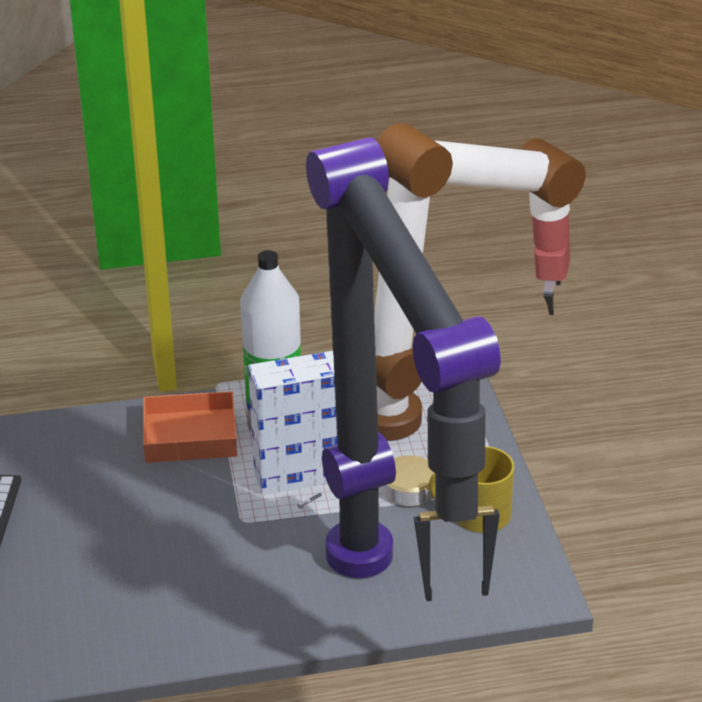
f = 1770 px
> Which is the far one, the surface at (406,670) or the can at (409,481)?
The surface at (406,670).
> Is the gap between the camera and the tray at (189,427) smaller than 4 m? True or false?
True.
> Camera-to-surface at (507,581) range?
About 2.49 m.
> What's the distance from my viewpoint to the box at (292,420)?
About 2.57 m.
